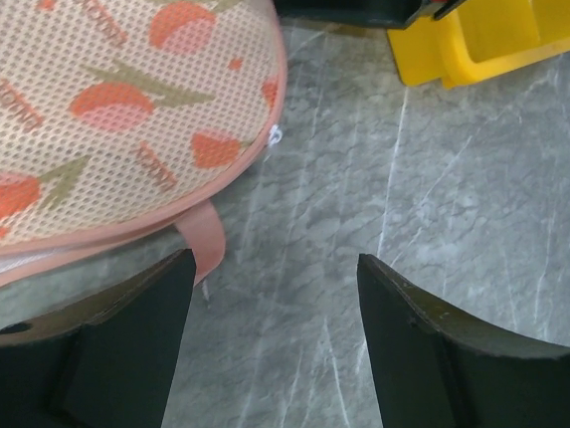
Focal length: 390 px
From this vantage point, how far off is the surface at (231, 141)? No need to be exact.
17 centimeters
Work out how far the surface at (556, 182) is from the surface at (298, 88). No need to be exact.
33 centimeters
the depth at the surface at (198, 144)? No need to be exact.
17 centimeters
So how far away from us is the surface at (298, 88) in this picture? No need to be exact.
26 centimeters
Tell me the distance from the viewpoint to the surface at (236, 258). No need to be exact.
23 centimeters
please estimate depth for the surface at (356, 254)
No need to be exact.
27 centimeters
